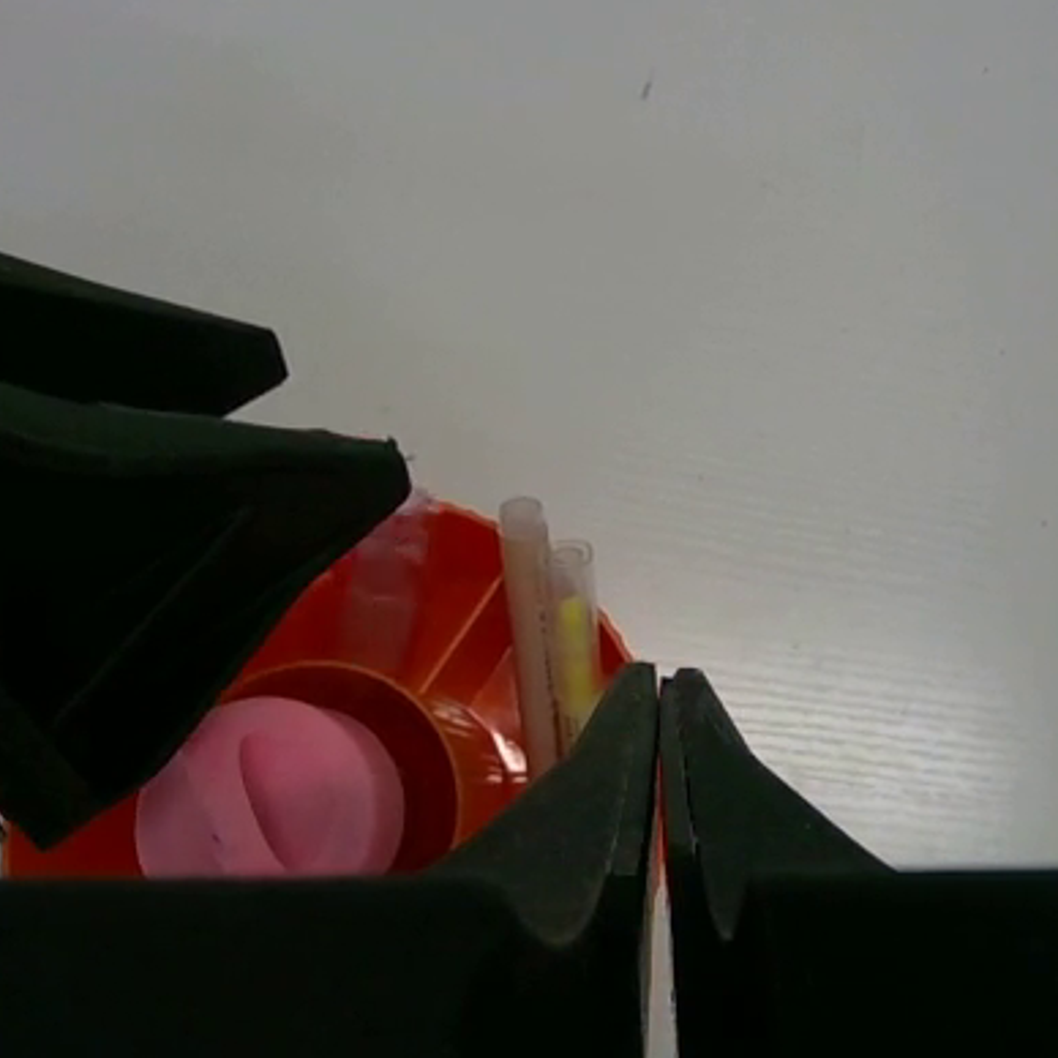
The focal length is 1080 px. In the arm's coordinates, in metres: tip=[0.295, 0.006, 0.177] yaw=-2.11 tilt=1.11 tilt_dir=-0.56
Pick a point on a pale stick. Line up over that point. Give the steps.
Pale stick: at (524, 609)
Going straight down, the gripper lands at: (643, 754)
Gap right in the image ≈ -0.029 m
Gap up in the image ≈ 0.029 m
Image right, in the arm's axes = (cos(yaw), sin(yaw)) = (cos(-2.11), sin(-2.11)) = (-0.513, -0.858)
Image up, in the arm's axes = (-sin(yaw), cos(yaw)) = (0.858, -0.513)
Move = gap right × image right + gap up × image up = -0.029 × (-0.513, -0.858) + 0.029 × (0.858, -0.513) = (0.040, 0.010) m
Goal = tip + move = (0.295, 0.006) + (0.040, 0.010) = (0.335, 0.016) m
Distance to move = √(0.040² + 0.010²) = 0.041 m
Lined up already (within 0.02 m)? 0.041 ≥ 0.02, so no
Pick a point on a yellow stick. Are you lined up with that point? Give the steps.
Yellow stick: at (571, 658)
Going straight down, the gripper lands at: (643, 754)
Gap right in the image ≈ -0.017 m
Gap up in the image ≈ 0.018 m
Image right, in the arm's axes = (cos(yaw), sin(yaw)) = (cos(-2.11), sin(-2.11)) = (-0.513, -0.858)
Image up, in the arm's axes = (-sin(yaw), cos(yaw)) = (0.858, -0.513)
Move = gap right × image right + gap up × image up = -0.017 × (-0.513, -0.858) + 0.018 × (0.858, -0.513) = (0.024, 0.005) m
Goal = tip + move = (0.295, 0.006) + (0.024, 0.005) = (0.319, 0.011) m
Distance to move = √(0.024² + 0.005²) = 0.025 m
Lined up (within 0.02 m)? 0.025 ≥ 0.02, so no
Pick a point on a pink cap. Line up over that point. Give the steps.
Pink cap: at (276, 789)
Going straight down, the gripper lands at: (643, 754)
Gap right in the image ≈ -0.063 m
Gap up in the image ≈ -0.013 m
Image right, in the arm's axes = (cos(yaw), sin(yaw)) = (cos(-2.11), sin(-2.11)) = (-0.513, -0.858)
Image up, in the arm's axes = (-sin(yaw), cos(yaw)) = (0.858, -0.513)
Move = gap right × image right + gap up × image up = -0.063 × (-0.513, -0.858) + (-0.013) × (0.858, -0.513) = (0.021, 0.061) m
Goal = tip + move = (0.295, 0.006) + (0.021, 0.061) = (0.316, 0.067) m
Distance to move = √(0.021² + 0.061²) = 0.065 m
Lined up already (within 0.02 m)? 0.065 ≥ 0.02, so no
